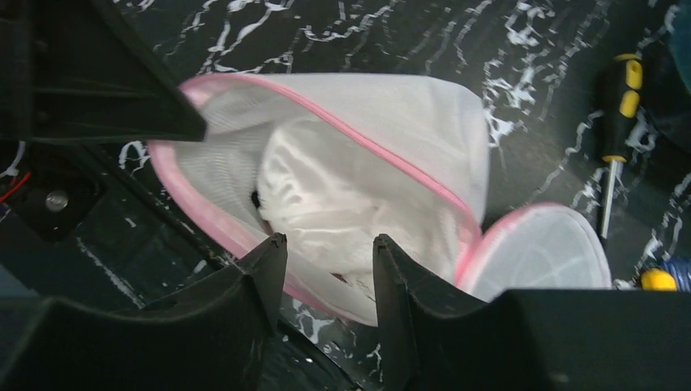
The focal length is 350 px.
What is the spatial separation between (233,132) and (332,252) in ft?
0.308

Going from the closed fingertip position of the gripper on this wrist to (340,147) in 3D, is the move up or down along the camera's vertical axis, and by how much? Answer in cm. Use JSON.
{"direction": "up", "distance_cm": 5.0}

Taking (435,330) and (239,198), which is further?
(239,198)

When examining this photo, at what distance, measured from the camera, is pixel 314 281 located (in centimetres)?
19.8

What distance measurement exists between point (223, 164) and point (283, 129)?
4.3cm

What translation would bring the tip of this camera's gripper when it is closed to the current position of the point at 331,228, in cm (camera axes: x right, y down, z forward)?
(-0.1, 0.1, 7.3)

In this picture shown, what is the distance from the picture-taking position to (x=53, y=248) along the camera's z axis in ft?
1.030

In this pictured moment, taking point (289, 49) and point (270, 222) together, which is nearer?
point (270, 222)

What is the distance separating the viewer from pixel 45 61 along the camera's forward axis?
14.1 centimetres

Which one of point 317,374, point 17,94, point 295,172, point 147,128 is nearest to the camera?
point 17,94

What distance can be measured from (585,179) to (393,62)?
190 millimetres

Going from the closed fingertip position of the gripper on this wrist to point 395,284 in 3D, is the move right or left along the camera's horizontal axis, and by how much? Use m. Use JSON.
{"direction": "right", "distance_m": 0.020}

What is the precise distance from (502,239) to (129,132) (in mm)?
225

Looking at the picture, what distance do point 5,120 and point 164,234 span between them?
0.621 ft

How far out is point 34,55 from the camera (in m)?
0.132

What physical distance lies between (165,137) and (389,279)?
152 mm

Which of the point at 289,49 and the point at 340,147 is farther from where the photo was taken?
the point at 289,49

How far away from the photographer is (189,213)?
19.6cm

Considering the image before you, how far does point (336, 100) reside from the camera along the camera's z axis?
0.604 ft

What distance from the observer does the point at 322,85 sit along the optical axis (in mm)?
184

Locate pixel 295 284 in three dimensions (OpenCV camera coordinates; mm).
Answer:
(-29, 48, 199)

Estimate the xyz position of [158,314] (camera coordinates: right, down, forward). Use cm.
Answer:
(-3.5, 2.1, 6.5)

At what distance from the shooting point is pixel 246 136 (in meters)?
0.218

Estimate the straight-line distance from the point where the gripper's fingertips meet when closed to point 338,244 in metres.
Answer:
0.070

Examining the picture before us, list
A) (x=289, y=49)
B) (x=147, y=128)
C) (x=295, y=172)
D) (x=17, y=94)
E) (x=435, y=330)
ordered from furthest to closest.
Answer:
(x=289, y=49)
(x=295, y=172)
(x=147, y=128)
(x=17, y=94)
(x=435, y=330)

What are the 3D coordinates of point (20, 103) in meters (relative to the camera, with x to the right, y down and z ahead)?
(-0.125, -0.037, 0.135)

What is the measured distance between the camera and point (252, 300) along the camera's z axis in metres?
0.091
